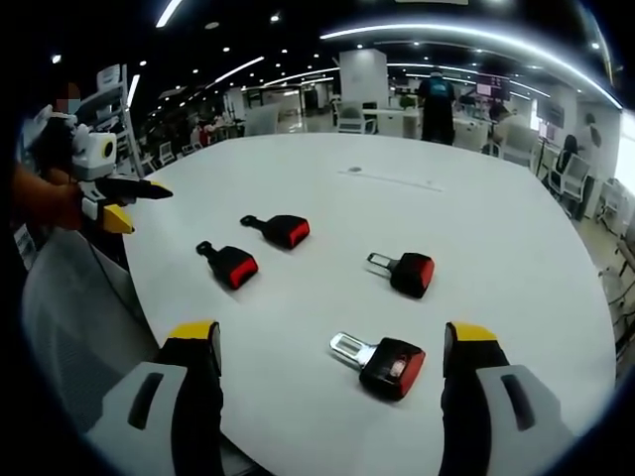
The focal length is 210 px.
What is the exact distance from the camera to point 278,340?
0.20m

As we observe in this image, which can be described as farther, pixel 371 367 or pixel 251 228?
pixel 251 228

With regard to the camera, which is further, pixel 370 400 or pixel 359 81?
pixel 359 81

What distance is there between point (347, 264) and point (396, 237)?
98 millimetres

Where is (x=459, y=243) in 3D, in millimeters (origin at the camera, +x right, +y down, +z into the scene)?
(223, 13, 293)

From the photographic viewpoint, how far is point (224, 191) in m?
0.58

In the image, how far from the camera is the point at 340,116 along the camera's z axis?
2714mm

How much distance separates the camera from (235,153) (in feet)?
3.65

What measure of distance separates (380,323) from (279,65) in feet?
21.82

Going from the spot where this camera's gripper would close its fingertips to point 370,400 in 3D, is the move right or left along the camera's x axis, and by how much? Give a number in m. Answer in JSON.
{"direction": "right", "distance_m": 0.037}

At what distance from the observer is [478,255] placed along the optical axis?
0.27m

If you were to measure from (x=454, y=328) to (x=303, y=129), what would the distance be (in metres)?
5.76

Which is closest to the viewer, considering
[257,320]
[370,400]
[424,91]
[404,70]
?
[370,400]

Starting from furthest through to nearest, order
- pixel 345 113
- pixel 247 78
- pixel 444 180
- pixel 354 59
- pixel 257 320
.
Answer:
1. pixel 247 78
2. pixel 354 59
3. pixel 345 113
4. pixel 444 180
5. pixel 257 320

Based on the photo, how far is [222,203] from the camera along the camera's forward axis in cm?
50.6

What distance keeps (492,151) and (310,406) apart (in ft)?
9.69

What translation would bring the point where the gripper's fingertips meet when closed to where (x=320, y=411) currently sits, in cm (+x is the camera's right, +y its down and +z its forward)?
(-0.7, 9.2, 1.1)

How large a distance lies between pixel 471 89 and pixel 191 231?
191.28 inches

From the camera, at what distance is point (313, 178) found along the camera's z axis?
1.857ft

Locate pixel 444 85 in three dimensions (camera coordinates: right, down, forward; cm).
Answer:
(145.9, -180.4, 172.8)

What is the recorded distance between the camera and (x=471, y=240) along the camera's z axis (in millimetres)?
295

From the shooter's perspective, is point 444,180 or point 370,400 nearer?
point 370,400

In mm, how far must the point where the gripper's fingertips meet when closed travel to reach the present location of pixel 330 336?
88

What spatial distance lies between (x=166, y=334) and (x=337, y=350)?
22.8 centimetres

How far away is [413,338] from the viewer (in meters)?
0.18

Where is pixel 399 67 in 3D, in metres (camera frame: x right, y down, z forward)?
(1.941, -4.311, 3.857)

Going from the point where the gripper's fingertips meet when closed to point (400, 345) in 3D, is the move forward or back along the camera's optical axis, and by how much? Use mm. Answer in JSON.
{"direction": "forward", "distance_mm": 35}
